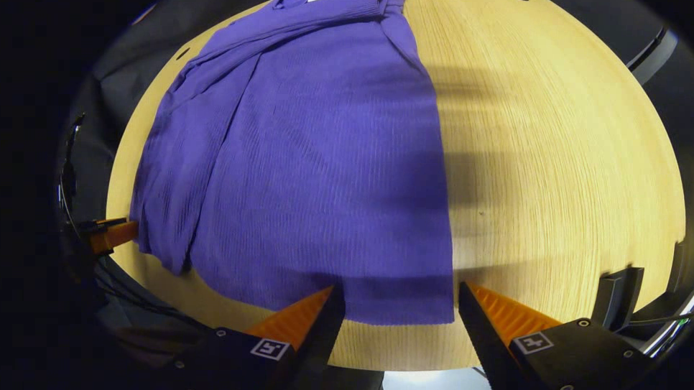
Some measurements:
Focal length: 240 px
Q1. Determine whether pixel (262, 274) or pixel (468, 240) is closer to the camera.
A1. pixel (468, 240)

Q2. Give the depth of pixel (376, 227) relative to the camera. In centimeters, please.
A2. around 13.9 centimeters

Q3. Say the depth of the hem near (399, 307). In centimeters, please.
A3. around 12.6 centimeters

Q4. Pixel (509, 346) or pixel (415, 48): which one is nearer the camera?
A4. pixel (509, 346)

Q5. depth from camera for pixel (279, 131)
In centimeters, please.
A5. around 17.1 centimeters

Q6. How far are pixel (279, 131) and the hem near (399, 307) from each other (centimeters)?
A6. around 16.5 centimeters

